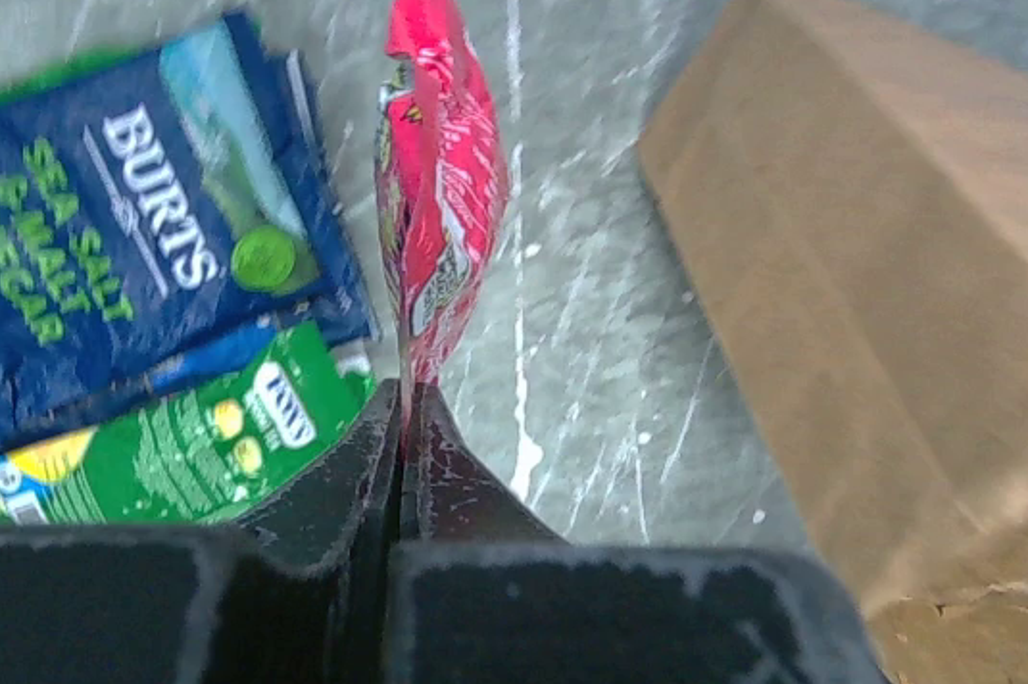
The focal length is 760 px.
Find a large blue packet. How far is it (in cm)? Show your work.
Location: (72, 235)
Edges: (44, 92), (137, 375)
Apparent size = sqrt((137 - 44)^2 + (375 - 92)^2) = 298 px
Actual size ≈ 12.7 cm
Depth = focal length * actual size / apparent size = 760 * 12.7 / 298 = 32.4 cm
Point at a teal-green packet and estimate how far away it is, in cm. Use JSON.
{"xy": [204, 454], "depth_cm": 33.0}
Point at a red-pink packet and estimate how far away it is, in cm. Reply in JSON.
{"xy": [442, 177], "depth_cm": 13.4}
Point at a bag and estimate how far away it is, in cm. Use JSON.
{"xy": [854, 171], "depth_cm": 30.5}
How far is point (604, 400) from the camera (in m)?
0.471
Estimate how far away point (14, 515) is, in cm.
33.1
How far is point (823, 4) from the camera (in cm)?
37.0
